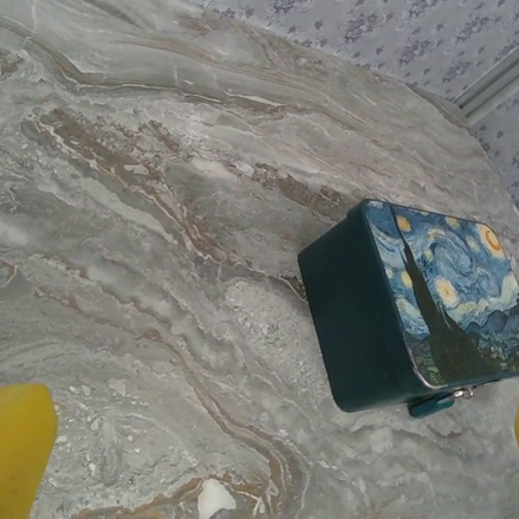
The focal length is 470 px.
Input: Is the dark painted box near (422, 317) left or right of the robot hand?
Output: right
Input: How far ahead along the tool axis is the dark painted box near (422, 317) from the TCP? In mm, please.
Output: about 170 mm
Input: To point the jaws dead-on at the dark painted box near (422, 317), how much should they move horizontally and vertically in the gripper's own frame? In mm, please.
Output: right 87 mm; down 98 mm
